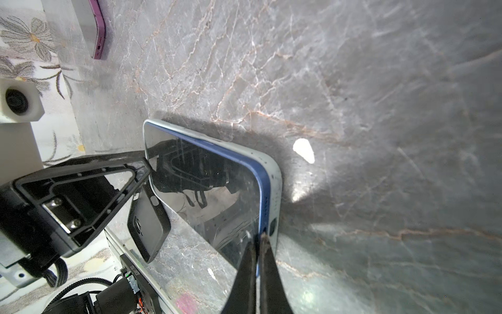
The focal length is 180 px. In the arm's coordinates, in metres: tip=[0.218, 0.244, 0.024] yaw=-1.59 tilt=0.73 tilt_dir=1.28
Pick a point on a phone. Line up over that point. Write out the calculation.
Phone: at (215, 180)
Where the gripper would land: (274, 233)
Gap right in the picture ≈ -0.035 m
Gap up in the picture ≈ 0.027 m
Picture right, in the arm's axes = (cos(yaw), sin(yaw)) = (cos(-1.59), sin(-1.59)) = (-0.019, -1.000)
Picture up, in the arm's axes = (-sin(yaw), cos(yaw)) = (1.000, -0.019)
Move = gap right · picture right + gap up · picture up = -0.035 · (-0.019, -1.000) + 0.027 · (1.000, -0.019) = (0.028, 0.034) m
Goal = tip + move = (0.218, 0.244) + (0.028, 0.034) = (0.246, 0.278) m
Distance to move = √(0.028² + 0.034²) = 0.044 m
Already lined up (within 0.02 m)? 0.044 ≥ 0.02, so no
